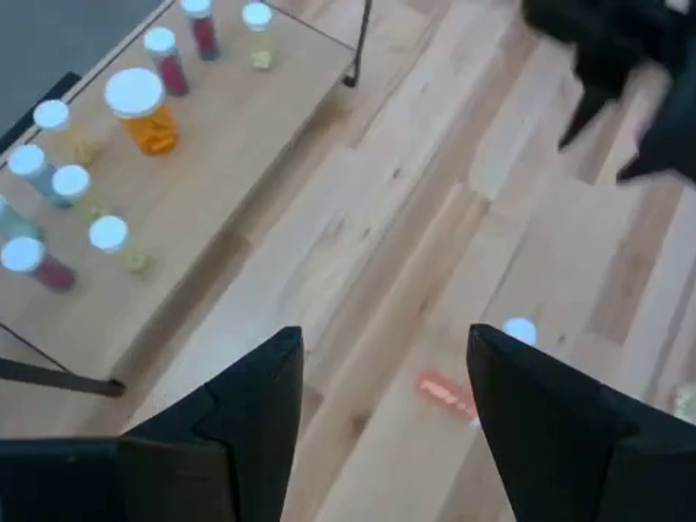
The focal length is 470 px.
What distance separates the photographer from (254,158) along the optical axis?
0.441 m

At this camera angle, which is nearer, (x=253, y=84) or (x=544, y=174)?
(x=253, y=84)

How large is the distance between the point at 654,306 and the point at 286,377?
1.659 feet

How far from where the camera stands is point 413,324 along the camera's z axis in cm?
44.6

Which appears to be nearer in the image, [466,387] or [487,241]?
[466,387]

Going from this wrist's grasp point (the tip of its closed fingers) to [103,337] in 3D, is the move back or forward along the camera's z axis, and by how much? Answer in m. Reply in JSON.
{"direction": "forward", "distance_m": 0.262}

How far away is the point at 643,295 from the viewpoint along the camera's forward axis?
0.477 meters

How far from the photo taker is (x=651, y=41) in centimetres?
22.4

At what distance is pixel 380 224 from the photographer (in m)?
0.479

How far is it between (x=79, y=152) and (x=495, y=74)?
1.496 feet

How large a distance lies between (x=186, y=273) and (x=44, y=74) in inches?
57.98

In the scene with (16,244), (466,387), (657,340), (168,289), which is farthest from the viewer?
(657,340)

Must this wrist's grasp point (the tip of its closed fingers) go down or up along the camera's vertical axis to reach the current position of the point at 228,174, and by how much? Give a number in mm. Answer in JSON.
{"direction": "up", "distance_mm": 100}

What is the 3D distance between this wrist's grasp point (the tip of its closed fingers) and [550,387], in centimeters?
4.3

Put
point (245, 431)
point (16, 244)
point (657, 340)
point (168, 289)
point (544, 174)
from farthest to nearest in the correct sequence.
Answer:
point (544, 174) → point (657, 340) → point (168, 289) → point (16, 244) → point (245, 431)

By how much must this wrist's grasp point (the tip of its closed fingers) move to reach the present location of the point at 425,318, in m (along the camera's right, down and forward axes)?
(0.065, 0.034, 0.340)

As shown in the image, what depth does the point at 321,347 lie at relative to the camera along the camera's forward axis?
43.1cm

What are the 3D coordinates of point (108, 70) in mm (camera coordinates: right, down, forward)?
(-237, -188, 459)

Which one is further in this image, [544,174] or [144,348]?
[544,174]

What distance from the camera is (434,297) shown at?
0.457m

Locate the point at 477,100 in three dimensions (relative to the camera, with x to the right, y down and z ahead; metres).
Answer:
(0.150, -0.185, 0.544)

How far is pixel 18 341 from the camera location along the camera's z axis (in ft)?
1.260

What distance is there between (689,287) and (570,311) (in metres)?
0.136

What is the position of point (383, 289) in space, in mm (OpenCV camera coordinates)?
(34, 27, 456)

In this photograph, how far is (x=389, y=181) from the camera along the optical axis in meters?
0.497

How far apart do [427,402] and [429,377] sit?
0.022m

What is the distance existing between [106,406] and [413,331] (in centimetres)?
27.9
